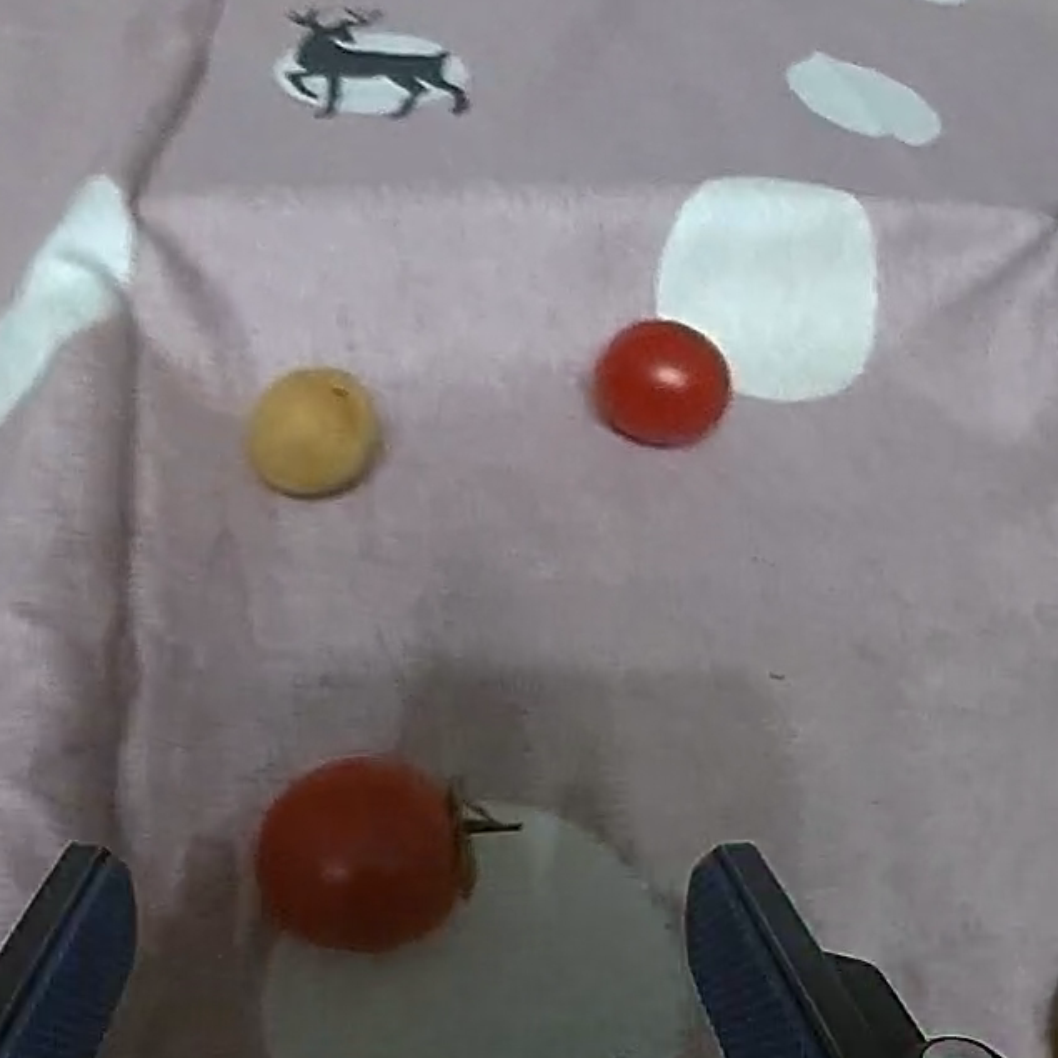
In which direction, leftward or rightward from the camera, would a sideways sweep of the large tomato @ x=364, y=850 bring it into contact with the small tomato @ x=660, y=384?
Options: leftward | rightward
rightward
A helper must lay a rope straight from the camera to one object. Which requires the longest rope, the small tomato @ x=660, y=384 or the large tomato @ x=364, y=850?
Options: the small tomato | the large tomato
the small tomato
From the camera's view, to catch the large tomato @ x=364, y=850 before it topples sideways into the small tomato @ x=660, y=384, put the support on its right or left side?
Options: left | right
right
